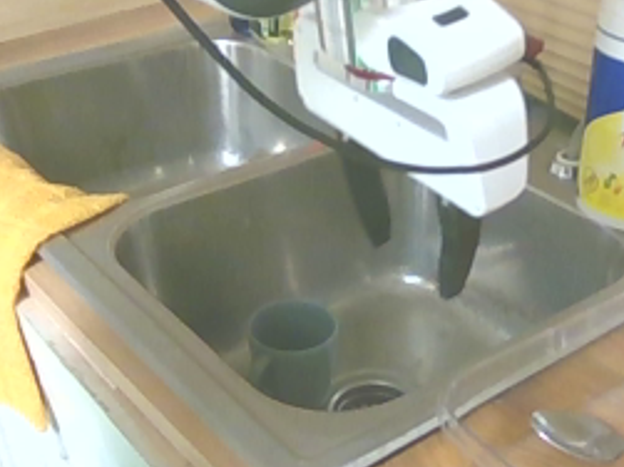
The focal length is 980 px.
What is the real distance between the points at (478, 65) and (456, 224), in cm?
12.0
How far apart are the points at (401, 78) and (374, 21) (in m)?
0.034
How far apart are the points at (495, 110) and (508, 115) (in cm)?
0.9
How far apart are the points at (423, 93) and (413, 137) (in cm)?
5.1
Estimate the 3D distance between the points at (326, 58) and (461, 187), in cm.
14.3
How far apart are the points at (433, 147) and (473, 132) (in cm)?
4.6
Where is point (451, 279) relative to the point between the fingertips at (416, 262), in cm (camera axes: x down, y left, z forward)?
1.5, -2.3, -4.6
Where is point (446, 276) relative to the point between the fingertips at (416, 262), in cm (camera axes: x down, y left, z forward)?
1.3, -1.9, -4.9
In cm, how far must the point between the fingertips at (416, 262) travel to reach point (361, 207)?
5.6
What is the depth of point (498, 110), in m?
0.540
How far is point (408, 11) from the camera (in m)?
0.534
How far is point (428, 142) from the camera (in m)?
0.578
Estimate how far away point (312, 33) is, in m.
0.634
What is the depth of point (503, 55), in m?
0.532
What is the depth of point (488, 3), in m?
0.546
